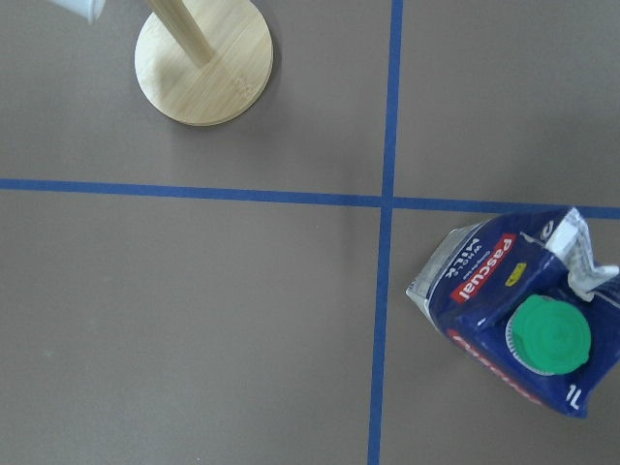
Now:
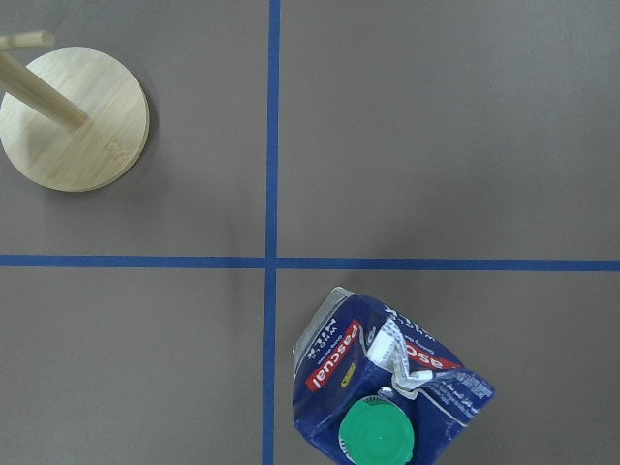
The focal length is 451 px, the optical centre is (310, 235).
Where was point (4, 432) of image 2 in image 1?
[128, 349]
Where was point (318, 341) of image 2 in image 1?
[458, 261]
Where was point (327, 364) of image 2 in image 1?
[476, 277]
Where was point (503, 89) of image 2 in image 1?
out of view
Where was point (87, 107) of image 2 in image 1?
[216, 43]
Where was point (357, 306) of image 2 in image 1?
[510, 219]
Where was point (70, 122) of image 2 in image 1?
[201, 56]
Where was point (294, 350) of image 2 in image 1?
[411, 288]
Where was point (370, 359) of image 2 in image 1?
[550, 250]
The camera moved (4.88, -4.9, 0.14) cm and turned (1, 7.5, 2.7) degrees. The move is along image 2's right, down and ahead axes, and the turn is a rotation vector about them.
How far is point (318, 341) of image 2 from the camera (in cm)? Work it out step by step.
In image 1: (458, 261)
Lens distortion: small
Corrected for the turn = (458, 261) rotated by (-1, -7.5, -2.7) degrees = (396, 262)
Disparity in y = 262 - 341 = -79 px
Pixels from centre = 262 - 235 = 27 px
Depth = (focal length * move down - pixels from centre * move ahead) / disparity = (451 * (-4.9) - 27 * 0.14) / (-79) = (-2209.9 - 3.78) / (-79) = -2213.68 / (-79) = 28.0 cm
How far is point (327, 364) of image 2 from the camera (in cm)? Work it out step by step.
In image 1: (476, 277)
Lens distortion: small
Corrected for the turn = (476, 277) rotated by (-1, -7.5, -2.7) degrees = (414, 277)
Disparity in x = 414 - 327 = 87 px
Pixels from centre = 414 - 310 = 104 px
Depth = (focal length * move right - pixels from centre * move ahead) / disparity = (451 * 4.88 - 104 * 0.14) / 87 = (2200.88 - 14.56) / 87 = 2186.32 / 87 = 25.1 cm
